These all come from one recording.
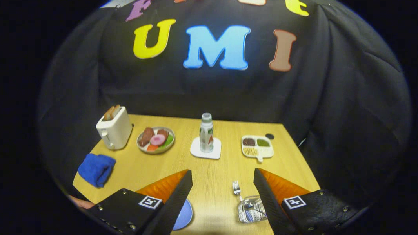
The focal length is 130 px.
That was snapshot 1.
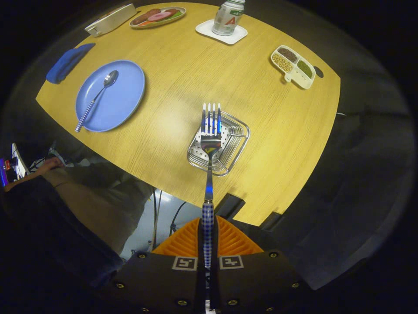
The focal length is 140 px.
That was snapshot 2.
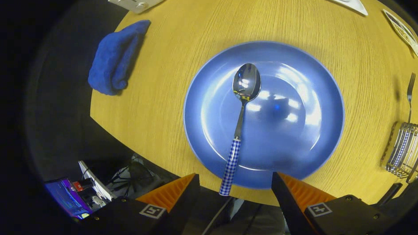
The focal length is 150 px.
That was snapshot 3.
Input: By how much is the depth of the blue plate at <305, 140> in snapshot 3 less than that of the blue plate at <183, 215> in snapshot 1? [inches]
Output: 4.3 inches
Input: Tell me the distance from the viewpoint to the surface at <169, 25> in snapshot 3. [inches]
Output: 9.4 inches
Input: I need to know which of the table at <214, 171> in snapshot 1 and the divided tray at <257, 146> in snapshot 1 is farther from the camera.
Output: the divided tray
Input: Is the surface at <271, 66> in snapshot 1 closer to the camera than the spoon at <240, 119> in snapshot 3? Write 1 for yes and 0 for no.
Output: 0
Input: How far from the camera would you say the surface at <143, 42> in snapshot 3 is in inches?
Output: 10.6 inches
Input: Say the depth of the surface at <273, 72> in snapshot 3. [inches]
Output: 6.4 inches
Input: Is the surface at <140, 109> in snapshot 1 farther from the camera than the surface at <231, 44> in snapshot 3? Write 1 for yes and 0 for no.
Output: 1
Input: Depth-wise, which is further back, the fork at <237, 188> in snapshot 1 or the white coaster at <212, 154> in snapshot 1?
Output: the white coaster
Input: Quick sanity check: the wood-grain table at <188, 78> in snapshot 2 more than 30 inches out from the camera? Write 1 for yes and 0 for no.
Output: 0
